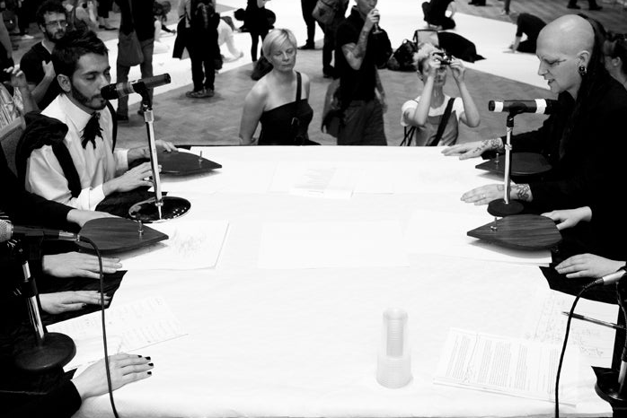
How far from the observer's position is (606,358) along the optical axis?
203 cm

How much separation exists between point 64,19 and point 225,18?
5197mm

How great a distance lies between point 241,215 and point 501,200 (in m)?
1.08

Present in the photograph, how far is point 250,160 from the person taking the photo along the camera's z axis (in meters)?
3.60

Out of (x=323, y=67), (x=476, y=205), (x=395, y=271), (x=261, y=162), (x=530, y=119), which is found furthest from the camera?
(x=323, y=67)

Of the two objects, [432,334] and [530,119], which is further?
[530,119]

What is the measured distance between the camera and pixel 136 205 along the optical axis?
117 inches

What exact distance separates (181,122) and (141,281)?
207 inches

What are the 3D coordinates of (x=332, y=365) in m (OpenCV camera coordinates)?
(0.05, 0.45, 2.03)

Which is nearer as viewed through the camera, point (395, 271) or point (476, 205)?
point (395, 271)

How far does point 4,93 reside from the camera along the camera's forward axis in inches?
180

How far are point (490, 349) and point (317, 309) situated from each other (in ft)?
1.82

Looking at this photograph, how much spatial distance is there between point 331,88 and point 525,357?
3253mm

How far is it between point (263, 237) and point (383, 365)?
3.15ft

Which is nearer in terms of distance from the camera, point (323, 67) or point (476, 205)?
point (476, 205)

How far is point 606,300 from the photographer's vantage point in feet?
7.58

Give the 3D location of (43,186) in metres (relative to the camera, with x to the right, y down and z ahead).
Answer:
(-1.13, -0.10, 2.98)

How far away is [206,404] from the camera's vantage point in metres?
1.89

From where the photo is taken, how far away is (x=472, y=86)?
8729mm

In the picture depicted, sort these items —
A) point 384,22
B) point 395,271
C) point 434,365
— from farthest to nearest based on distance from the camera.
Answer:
point 384,22
point 395,271
point 434,365

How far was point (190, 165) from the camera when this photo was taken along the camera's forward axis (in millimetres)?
3385

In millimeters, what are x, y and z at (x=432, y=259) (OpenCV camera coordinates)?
(429, 183, 2565)

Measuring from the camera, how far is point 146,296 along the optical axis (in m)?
2.37
